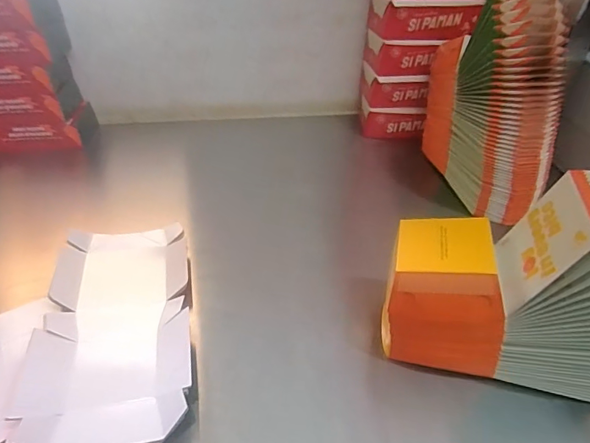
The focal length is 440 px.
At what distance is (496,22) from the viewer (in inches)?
24.99

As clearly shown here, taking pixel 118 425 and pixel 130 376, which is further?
pixel 130 376

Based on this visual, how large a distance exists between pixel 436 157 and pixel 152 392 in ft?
2.121

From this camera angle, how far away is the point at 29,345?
0.463 meters

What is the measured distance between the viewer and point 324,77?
96.2cm

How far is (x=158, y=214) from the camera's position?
1.225m

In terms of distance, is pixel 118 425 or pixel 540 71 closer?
pixel 118 425

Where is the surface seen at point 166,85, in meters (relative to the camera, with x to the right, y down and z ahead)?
(-0.277, -0.288, 0.935)

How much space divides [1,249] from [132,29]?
54.6cm

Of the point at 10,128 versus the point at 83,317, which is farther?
the point at 10,128

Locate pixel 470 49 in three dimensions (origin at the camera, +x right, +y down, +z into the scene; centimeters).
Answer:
(26.4, -25.7, 69.2)

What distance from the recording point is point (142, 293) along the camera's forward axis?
542 millimetres

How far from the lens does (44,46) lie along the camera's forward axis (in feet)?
2.390

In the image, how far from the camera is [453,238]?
0.451 m

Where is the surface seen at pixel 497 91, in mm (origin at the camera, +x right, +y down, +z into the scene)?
(284, -181, 646)

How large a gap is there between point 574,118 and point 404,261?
47.5 cm

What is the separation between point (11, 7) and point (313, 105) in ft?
1.910

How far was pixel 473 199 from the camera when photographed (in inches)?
28.70

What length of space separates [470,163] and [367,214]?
45.6cm

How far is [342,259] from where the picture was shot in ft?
4.062

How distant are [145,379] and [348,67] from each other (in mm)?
753

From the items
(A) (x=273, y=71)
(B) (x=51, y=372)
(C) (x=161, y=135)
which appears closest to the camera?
(B) (x=51, y=372)

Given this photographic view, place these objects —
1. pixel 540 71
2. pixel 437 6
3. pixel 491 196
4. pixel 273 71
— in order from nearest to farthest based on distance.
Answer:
pixel 540 71 → pixel 491 196 → pixel 437 6 → pixel 273 71
